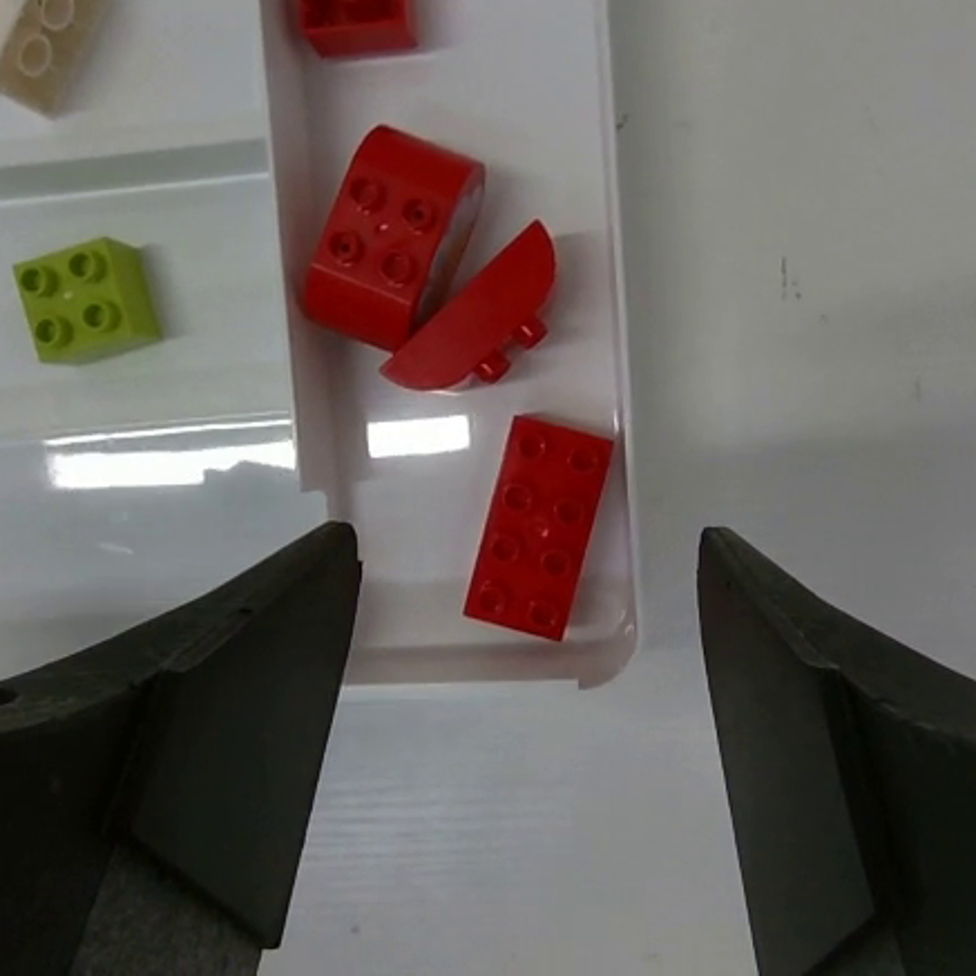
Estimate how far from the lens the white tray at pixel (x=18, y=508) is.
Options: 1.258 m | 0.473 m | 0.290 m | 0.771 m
0.290 m
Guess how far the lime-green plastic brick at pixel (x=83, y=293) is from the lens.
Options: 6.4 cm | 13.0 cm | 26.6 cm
26.6 cm
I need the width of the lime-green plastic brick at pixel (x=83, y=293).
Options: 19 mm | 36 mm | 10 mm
36 mm
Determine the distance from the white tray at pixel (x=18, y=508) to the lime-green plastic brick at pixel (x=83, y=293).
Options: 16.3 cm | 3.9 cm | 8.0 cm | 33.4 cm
8.0 cm
